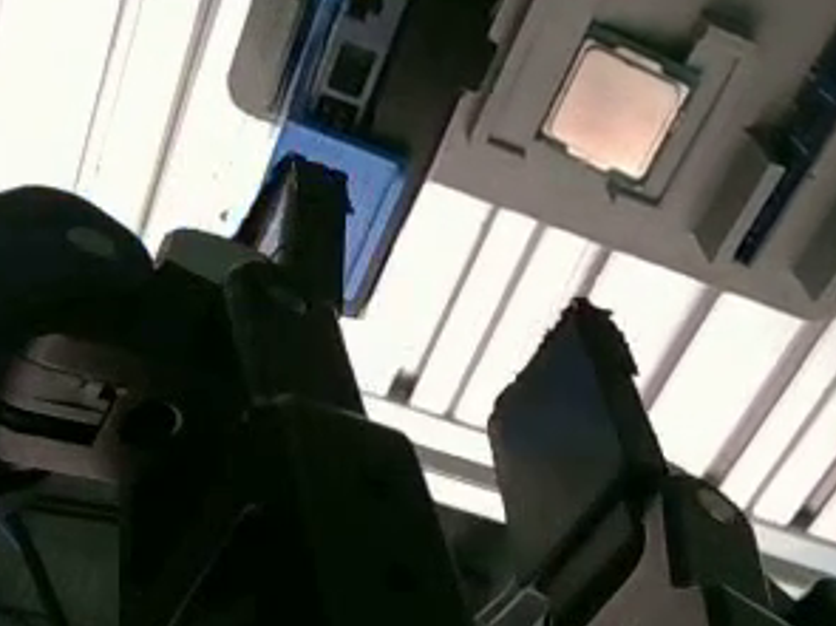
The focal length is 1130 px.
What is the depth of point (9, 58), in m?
0.335
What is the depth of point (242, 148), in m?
0.348
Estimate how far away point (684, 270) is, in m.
0.357
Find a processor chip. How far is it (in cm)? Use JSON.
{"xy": [616, 109], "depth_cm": 31.9}
